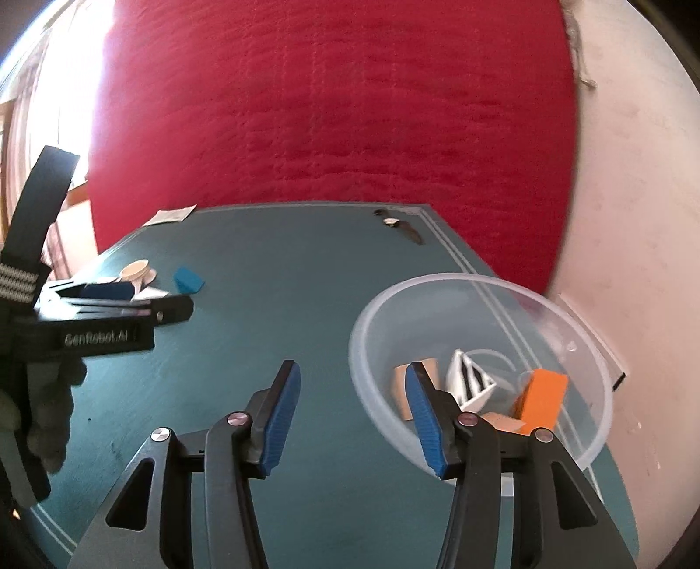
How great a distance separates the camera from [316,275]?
0.338 meters

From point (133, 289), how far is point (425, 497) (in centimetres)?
28.5

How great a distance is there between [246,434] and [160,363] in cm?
19.6

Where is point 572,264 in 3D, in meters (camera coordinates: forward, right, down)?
(0.659, 0.727, -0.109)

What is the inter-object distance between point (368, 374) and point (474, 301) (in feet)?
0.559

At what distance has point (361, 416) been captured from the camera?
176 millimetres

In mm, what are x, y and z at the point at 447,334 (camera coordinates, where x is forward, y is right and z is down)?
(246, 93, 35)

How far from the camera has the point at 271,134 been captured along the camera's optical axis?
58.0 centimetres

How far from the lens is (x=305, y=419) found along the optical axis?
17.1cm

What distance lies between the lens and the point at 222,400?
17.8 centimetres

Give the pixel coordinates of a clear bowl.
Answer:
[481,307]

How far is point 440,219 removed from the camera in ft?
1.846

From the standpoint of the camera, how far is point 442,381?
198 mm

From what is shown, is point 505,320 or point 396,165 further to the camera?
point 396,165

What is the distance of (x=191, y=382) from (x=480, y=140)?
0.771 meters

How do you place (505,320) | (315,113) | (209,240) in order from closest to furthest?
(505,320) → (209,240) → (315,113)

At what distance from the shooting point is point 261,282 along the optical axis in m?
0.321

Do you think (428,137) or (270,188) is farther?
(270,188)
